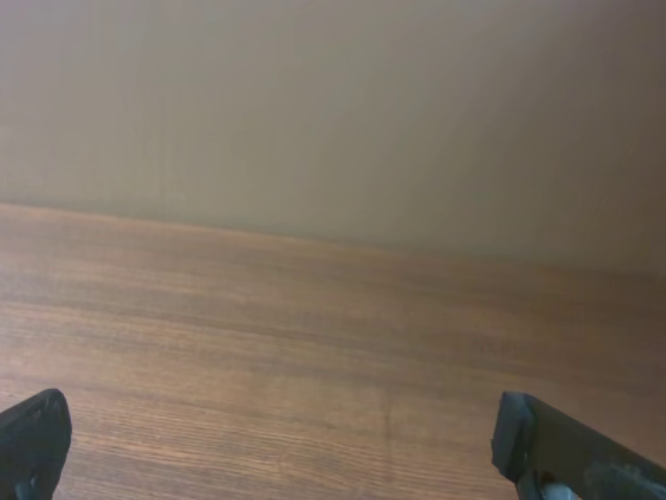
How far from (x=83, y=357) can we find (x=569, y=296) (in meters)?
0.542

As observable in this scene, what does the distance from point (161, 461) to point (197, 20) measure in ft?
1.588

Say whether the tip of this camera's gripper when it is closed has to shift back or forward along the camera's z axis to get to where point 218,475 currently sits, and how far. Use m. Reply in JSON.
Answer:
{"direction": "forward", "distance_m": 0.186}

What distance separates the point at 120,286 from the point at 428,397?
0.324 m

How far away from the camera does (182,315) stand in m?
0.428

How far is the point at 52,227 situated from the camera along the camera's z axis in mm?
559

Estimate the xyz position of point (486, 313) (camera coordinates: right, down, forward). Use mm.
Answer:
(167, 69, 511)

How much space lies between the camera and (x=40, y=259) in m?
0.484

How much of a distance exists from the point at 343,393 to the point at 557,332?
0.864ft

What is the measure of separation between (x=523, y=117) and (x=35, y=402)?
1.996 ft

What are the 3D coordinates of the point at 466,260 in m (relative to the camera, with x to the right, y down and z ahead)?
(0.180, 0.014, 0.631)

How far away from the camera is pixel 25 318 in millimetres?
388

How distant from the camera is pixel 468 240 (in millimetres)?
648

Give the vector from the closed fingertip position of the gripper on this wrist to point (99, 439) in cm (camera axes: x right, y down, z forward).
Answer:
(-14.8, 9.3, 19.4)

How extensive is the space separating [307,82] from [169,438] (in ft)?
1.420

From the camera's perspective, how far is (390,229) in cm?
64.1

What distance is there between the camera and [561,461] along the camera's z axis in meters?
0.079

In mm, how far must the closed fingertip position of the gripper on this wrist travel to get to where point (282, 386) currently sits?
280

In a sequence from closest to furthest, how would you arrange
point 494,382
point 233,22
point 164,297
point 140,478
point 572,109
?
point 140,478, point 494,382, point 164,297, point 233,22, point 572,109

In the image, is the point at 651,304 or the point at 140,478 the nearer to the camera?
the point at 140,478

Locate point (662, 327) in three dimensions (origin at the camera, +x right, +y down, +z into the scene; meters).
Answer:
(0.366, 0.086, 0.536)

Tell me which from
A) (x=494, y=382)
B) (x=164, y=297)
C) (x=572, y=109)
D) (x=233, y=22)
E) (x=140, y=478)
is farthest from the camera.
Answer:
(x=572, y=109)

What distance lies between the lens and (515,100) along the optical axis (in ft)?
1.869

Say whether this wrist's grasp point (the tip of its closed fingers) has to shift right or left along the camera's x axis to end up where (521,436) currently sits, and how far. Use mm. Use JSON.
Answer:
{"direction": "right", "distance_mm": 46}

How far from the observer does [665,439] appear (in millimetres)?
375

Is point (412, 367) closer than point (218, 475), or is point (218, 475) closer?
point (218, 475)
